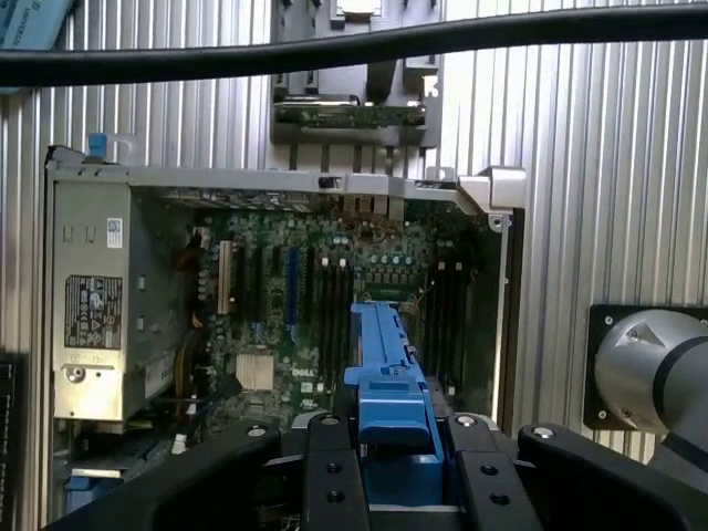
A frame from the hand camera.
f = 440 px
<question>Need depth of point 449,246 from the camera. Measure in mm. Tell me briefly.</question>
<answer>Point 449,246 lies at roughly 526 mm from the camera.</answer>
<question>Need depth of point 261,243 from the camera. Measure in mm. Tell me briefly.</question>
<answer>Point 261,243 lies at roughly 526 mm from the camera.</answer>
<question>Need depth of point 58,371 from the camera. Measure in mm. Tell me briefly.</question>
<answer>Point 58,371 lies at roughly 382 mm from the camera.</answer>
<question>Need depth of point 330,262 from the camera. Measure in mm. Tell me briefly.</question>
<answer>Point 330,262 lies at roughly 518 mm from the camera.</answer>
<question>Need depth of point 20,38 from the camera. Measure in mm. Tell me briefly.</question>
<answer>Point 20,38 lies at roughly 508 mm from the camera.</answer>
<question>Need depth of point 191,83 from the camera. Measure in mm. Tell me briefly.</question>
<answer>Point 191,83 lies at roughly 533 mm from the camera.</answer>
